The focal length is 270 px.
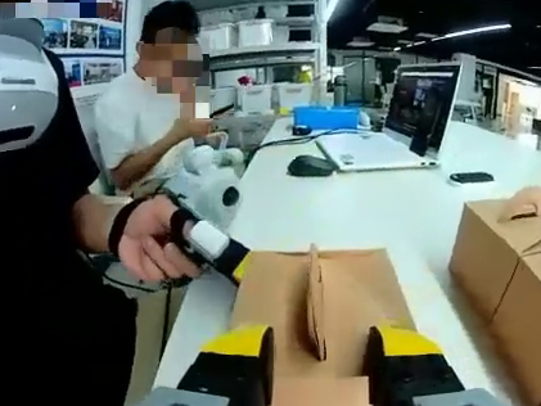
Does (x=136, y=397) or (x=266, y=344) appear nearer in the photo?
(x=266, y=344)

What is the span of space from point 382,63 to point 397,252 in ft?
18.896

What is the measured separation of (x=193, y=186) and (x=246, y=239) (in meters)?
0.120

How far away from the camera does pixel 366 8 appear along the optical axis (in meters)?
3.685

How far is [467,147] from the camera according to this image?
741 mm

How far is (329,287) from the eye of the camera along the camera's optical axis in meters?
0.139

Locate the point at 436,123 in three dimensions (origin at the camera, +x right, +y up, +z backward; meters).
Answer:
(0.381, 0.190, -0.531)

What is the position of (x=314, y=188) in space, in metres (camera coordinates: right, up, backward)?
(0.080, 0.027, -0.496)

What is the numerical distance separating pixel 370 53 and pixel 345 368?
239.96 inches

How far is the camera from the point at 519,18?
199.9 centimetres

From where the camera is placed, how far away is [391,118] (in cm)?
79.2

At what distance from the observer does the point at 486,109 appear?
383.7 cm

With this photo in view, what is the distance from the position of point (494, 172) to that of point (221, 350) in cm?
71.6

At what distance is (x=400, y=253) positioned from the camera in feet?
0.956

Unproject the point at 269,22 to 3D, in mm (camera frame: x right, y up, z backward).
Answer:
(-76, 1468, -1874)

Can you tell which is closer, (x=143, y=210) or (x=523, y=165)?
(x=143, y=210)

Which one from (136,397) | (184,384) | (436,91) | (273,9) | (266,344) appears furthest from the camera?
(273,9)

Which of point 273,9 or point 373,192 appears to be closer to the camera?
point 373,192

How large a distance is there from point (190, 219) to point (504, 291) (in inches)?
10.99

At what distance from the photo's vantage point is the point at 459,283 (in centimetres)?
22.6

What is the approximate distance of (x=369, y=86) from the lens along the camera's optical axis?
4993 mm

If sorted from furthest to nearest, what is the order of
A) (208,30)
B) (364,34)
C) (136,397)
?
(364,34)
(208,30)
(136,397)
